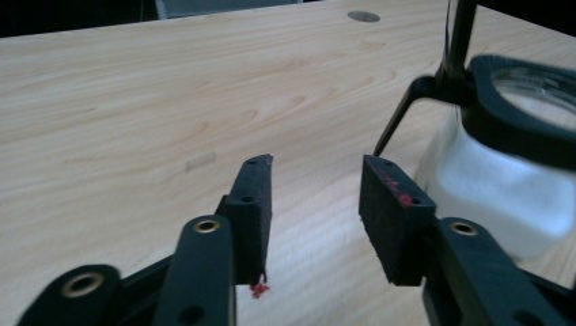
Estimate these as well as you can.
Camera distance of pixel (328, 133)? approximately 234 millimetres
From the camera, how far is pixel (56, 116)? approximately 228 millimetres
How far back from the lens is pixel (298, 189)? approximately 192 millimetres
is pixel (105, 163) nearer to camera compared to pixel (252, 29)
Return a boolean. true
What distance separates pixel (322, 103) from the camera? approximately 264 millimetres
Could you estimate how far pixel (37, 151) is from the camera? approximately 200 millimetres
